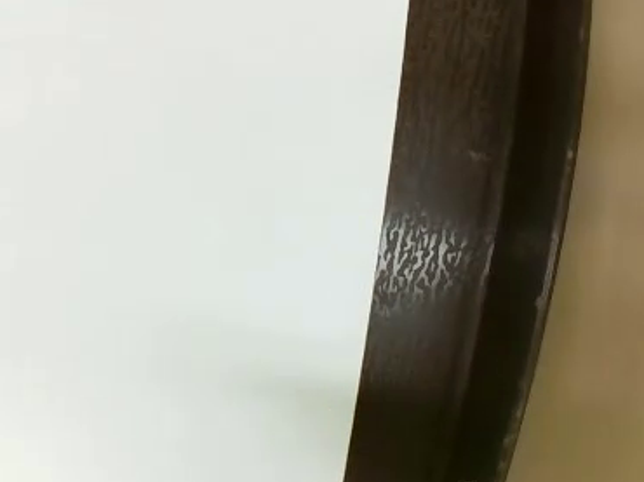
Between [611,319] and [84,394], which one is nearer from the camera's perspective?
[611,319]

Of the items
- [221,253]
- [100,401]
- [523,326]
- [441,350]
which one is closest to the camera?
[523,326]

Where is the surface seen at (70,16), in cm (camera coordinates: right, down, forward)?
(-10.2, -9.6, 23.6)

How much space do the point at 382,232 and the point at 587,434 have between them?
0.10 metres

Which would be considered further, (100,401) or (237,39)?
(100,401)

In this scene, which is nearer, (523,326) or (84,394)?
(523,326)

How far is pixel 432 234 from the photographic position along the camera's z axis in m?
0.20

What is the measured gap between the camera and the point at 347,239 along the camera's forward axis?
8.15 inches

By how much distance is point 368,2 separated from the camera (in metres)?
0.20

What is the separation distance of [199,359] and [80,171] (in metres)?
0.09

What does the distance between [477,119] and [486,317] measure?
63mm

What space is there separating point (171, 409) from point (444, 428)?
10.5 centimetres

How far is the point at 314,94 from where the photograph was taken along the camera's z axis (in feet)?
0.68

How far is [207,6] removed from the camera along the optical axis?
0.712ft

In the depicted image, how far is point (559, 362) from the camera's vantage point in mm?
194

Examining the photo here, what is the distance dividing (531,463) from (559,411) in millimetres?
21

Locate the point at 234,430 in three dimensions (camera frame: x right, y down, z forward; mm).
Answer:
(-32, 70, 224)

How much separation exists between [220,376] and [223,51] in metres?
0.12

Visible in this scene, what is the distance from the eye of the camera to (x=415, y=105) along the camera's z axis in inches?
7.80

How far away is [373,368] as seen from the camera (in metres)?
0.21

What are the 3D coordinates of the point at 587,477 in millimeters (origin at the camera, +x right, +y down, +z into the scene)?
(93, 79, 192)

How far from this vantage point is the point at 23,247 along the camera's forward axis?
0.823ft

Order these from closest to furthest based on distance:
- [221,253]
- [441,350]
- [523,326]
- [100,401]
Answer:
[523,326] < [441,350] < [221,253] < [100,401]
